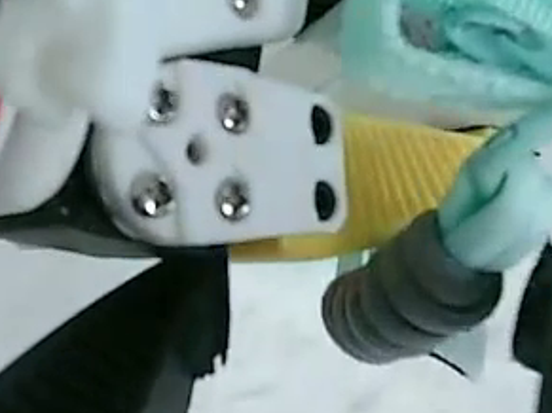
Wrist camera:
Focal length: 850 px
Query: Could you estimate how far the grey tag located at x=401, y=296 is from the camera? (Unit: centimetres) Answer in JSON.
Result: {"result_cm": 13}
Query: Depth of the point at x=422, y=0 from the viewer? (Unit: centimetres) Answer in JSON.
Result: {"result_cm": 11}
Query: farther from camera: the point at x=448, y=393 or the point at x=537, y=55? Answer in JSON.
Result: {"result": "point at x=448, y=393"}
Query: From where this photo was taken, how far away is the point at x=496, y=387? (Unit: centimetres) Answer in JSON.
Result: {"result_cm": 35}
